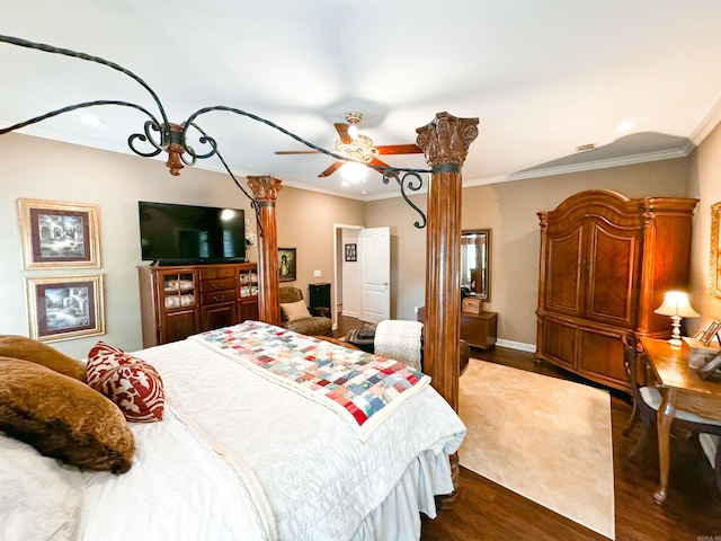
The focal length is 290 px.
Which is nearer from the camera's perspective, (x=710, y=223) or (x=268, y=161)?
(x=710, y=223)

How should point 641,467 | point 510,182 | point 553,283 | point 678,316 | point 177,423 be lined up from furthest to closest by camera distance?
point 510,182, point 553,283, point 678,316, point 641,467, point 177,423

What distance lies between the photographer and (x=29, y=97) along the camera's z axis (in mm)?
2223

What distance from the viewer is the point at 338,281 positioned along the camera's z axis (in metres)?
7.34

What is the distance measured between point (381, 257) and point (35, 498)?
5.43 metres

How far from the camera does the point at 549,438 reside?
241 centimetres

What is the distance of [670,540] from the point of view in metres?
1.59

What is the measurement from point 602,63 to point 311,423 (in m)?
2.62

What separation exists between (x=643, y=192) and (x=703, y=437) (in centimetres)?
272

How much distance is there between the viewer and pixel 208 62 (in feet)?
5.98

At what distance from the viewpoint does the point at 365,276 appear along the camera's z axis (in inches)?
247

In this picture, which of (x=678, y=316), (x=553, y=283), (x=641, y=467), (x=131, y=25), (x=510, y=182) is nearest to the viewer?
(x=131, y=25)

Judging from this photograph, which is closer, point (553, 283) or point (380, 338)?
point (380, 338)

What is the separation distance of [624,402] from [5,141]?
6410mm

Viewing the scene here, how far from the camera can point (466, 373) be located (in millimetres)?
3682

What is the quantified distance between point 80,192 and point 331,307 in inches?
151

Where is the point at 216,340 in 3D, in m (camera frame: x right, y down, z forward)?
(-1.13, 0.56, 2.32)

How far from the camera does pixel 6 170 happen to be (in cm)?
266

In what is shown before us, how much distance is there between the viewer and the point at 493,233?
4750 mm

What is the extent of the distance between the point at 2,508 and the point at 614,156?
518cm

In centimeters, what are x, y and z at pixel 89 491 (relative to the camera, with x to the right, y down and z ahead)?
(-76, 62, 83)

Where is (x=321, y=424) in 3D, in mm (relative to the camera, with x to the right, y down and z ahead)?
(-162, 642, 1228)
